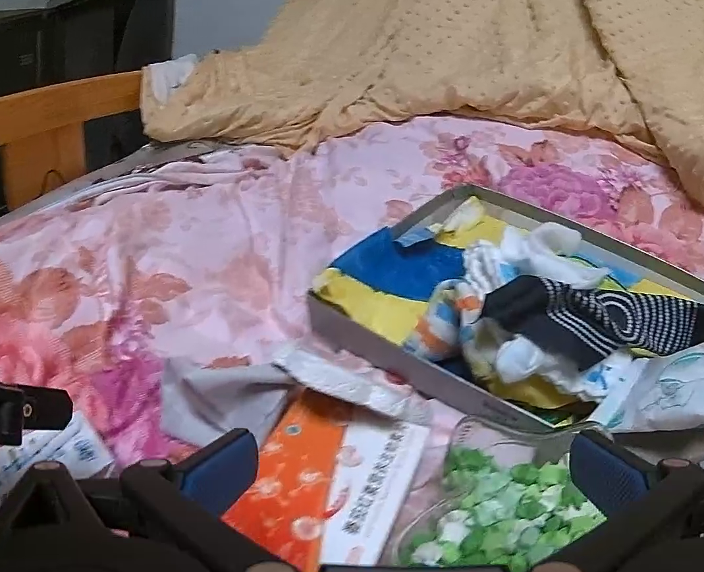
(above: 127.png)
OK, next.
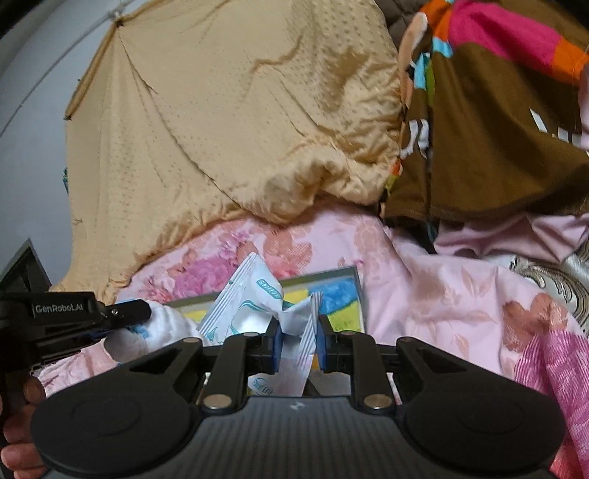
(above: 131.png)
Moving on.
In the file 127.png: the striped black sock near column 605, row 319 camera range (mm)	274
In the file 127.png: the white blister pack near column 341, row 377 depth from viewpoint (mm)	232
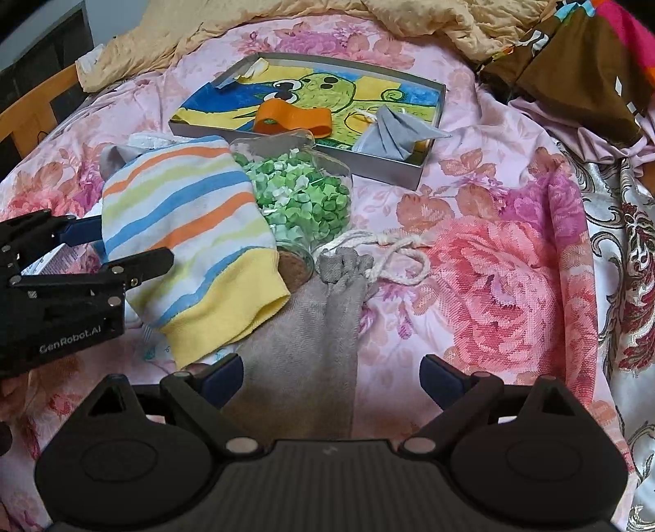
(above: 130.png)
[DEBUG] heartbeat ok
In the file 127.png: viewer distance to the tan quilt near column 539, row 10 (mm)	605
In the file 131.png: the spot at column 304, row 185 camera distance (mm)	411
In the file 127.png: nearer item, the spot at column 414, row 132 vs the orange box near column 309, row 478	orange box near column 309, row 478
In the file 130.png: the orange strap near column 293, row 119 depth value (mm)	338
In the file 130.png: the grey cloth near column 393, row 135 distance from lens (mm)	302
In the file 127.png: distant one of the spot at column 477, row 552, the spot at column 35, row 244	spot at column 35, row 244
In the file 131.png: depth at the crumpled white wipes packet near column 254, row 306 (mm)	157
